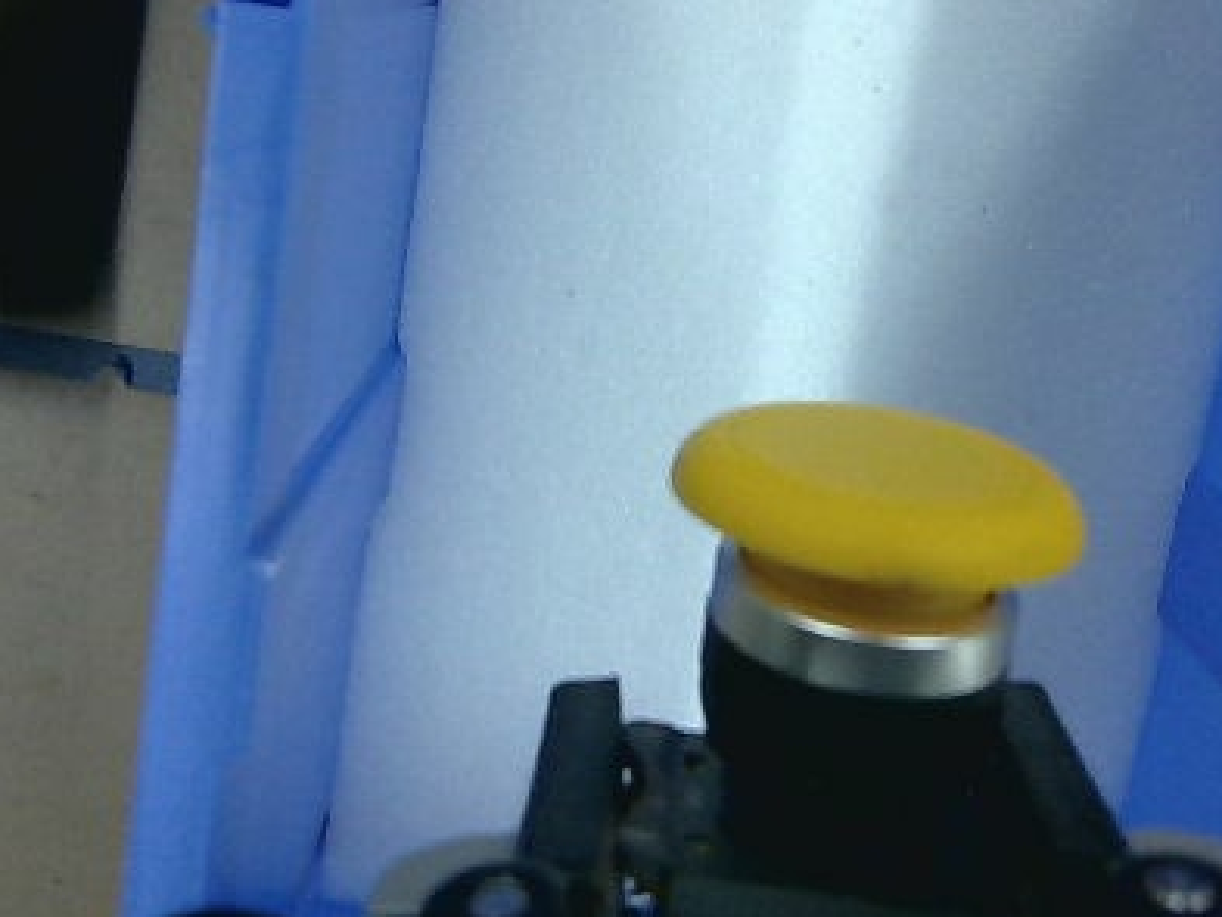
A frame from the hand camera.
[request] Would the white foam need a longer hook than the yellow cap seen at <909, 514> to pull it in to the camera?
[reply] Yes.
[request] In the OpenGL convention, where the camera looks down the negative z axis, which object has a z value nearer to zero, the white foam or the yellow cap seen at <909, 514>?
[reply] The yellow cap.
[request] To centre the yellow cap seen at <909, 514> by extending the frame, which side should I extend, left or right?
[reply] Right.
